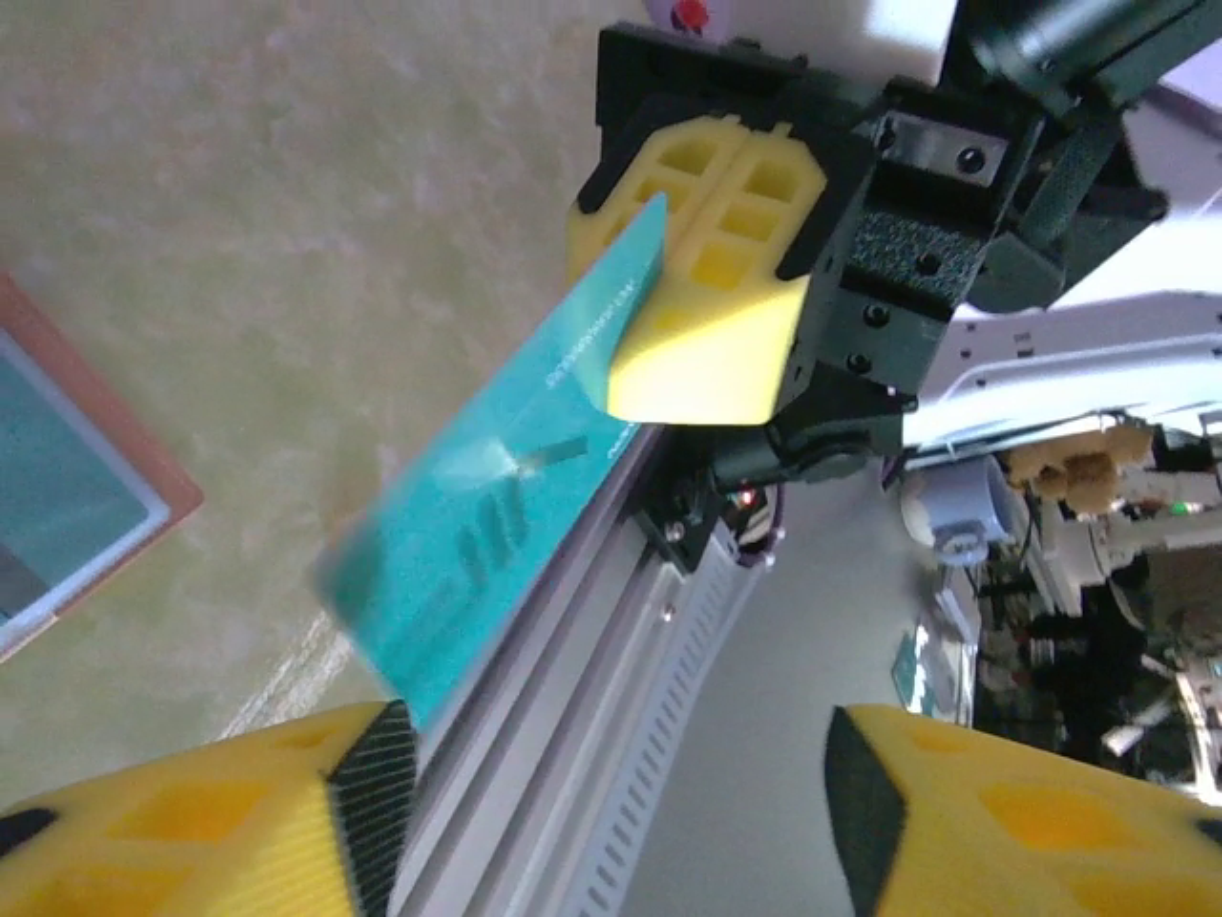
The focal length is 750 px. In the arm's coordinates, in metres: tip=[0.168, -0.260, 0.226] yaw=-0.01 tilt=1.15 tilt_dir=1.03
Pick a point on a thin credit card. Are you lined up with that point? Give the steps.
Thin credit card: pixel (426, 583)
Where the gripper would land if lowered vertically: (92, 728)
Offset right in the picture ≈ -0.016 m, ignoring height (the point only appears right of the landing spot because of the viewpoint)
Offset up in the picture ≈ 0.014 m
Picture right, in the arm's axes = (cos(yaw), sin(yaw)) = (cos(-0.01), sin(-0.01)) = (1.000, -0.010)
Picture up, in the arm's axes = (-sin(yaw), cos(yaw)) = (0.010, 1.000)
Move = offset right × picture right + offset up × picture up = -0.016 × (1.000, -0.010) + 0.014 × (0.010, 1.000) = (-0.016, 0.014) m
Goal = tip + move = (0.168, -0.260) + (-0.016, 0.014) = (0.152, -0.246) m
Distance to move = √((-0.016)² + 0.014²) = 0.021 m
Lined up (within 0.02 m)? 0.021 ≥ 0.02, so no
